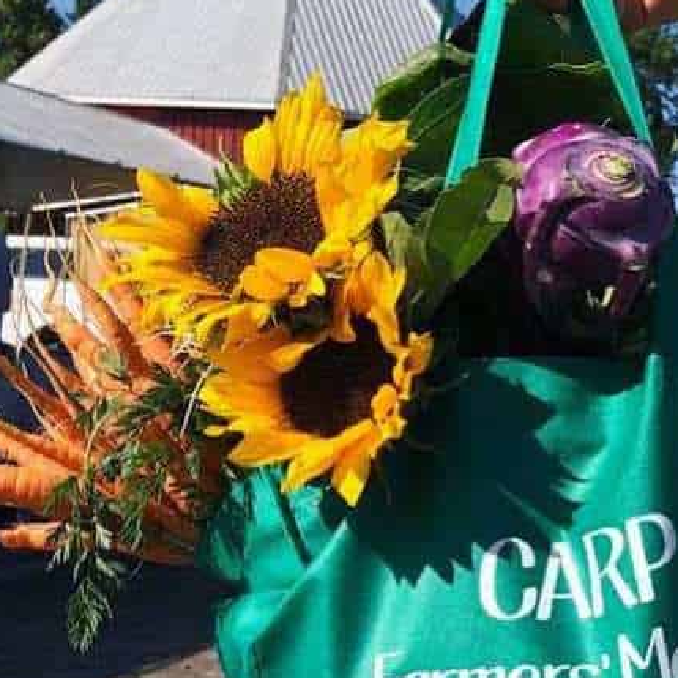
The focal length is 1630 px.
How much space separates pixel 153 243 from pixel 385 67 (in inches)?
1320

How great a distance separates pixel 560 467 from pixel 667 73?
5621 cm

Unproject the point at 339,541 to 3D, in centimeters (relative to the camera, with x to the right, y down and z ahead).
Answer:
(0, 14, 114)

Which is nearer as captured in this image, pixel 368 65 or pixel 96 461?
pixel 96 461

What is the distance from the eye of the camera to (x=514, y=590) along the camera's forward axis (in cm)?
112

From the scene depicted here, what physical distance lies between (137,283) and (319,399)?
22cm

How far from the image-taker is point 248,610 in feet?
3.93

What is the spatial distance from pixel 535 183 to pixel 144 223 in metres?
0.29

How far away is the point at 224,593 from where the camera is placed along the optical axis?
924 centimetres

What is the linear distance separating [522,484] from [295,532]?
17 cm

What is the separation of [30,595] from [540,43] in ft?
24.7

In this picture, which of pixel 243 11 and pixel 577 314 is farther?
pixel 243 11

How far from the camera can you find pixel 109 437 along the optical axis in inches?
50.7

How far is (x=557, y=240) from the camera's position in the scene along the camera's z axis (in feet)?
3.55

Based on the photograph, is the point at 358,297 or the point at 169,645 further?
the point at 169,645

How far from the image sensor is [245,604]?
121cm

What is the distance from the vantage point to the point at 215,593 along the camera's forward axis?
9.12 metres

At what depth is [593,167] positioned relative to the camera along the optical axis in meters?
1.09

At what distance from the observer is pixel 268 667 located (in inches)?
45.0

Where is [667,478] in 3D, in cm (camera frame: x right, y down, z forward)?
(23, 10, 113)

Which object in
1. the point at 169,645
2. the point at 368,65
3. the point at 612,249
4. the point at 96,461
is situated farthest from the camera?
the point at 368,65

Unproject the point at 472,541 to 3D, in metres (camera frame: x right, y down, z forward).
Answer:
(0.09, 0.14, 1.12)

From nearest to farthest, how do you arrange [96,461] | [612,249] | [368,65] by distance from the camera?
1. [612,249]
2. [96,461]
3. [368,65]
